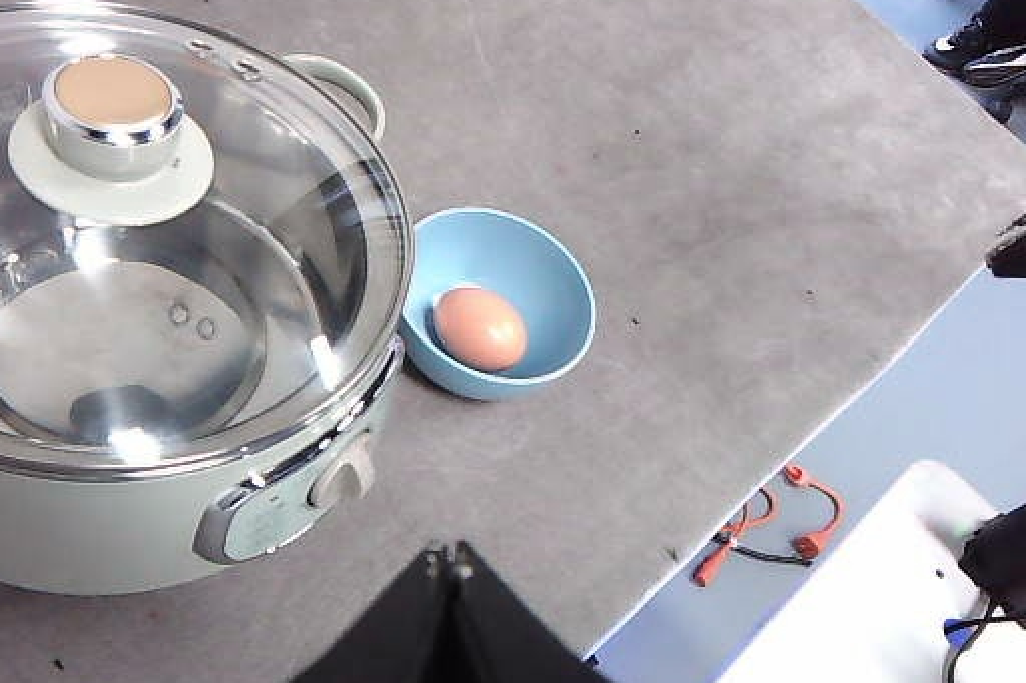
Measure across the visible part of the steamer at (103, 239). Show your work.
Physical span ≈ 26.1 cm
Opposite edges: (103, 1), (103, 593)
Span in the image = 593 − 1 = 592 px
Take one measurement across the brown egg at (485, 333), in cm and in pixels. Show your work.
Physical span ≈ 5.8 cm
Opposite edges: (444, 292), (515, 363)
Span in the image = √((515 − 444)² + (363 − 292)²) = 100 px
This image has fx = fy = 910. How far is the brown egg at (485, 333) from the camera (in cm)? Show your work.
Distance from the camera = focal length × physical span / span in the image = 910 × 5.8 / 100 = 52.8 cm
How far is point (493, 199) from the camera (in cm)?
61.9
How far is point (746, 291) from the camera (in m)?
0.632
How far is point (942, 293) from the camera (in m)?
0.683
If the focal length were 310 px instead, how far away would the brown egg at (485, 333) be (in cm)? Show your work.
Distance from the camera = focal length × physical span / span in the image = 310 × 5.8 / 100 = 18.0 cm
